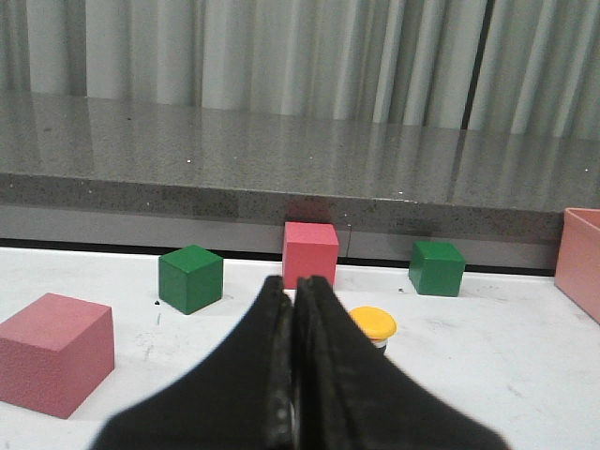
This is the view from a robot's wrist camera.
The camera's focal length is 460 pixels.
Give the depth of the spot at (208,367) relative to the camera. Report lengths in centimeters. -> 7.4 centimeters.
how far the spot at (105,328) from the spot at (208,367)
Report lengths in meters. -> 0.326 meters.
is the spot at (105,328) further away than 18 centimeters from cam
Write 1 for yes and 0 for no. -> 1
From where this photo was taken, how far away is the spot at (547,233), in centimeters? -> 60.0 centimeters.
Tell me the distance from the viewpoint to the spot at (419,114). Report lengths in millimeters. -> 1196 millimeters.
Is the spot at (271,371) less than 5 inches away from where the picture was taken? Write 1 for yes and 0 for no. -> 1
